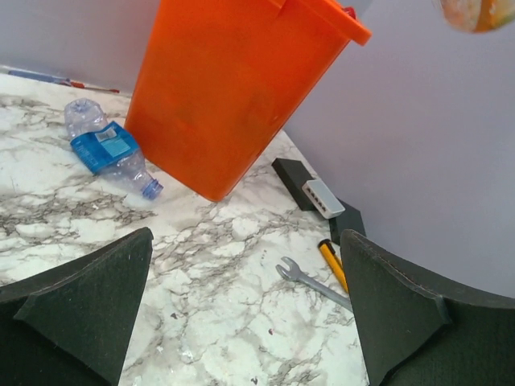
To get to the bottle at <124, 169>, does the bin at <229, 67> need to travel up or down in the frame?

down

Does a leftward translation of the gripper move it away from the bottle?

No

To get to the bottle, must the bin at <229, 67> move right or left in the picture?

left

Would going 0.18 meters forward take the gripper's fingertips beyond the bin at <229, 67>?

No

